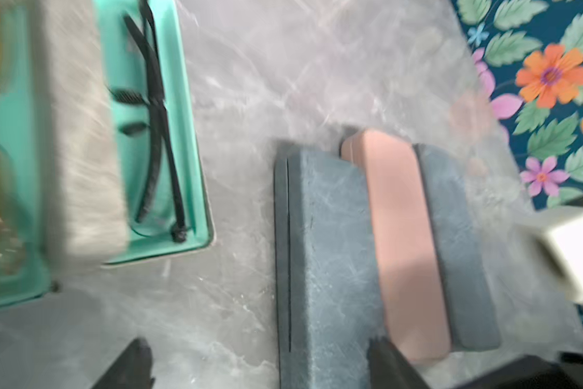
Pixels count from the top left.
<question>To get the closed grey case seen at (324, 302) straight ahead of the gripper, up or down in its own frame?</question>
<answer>Down</answer>
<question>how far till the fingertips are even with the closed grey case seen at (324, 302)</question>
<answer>Approximately 8 centimetres</answer>
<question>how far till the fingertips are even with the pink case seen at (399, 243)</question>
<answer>Approximately 15 centimetres</answer>
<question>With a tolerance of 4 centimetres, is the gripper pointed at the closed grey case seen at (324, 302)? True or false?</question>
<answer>False</answer>
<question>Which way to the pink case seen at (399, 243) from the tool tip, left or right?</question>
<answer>Right</answer>
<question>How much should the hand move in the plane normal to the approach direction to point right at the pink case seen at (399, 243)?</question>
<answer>Right 10 centimetres, then down 9 centimetres</answer>
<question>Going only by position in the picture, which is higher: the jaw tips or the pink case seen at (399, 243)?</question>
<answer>The pink case seen at (399, 243)</answer>
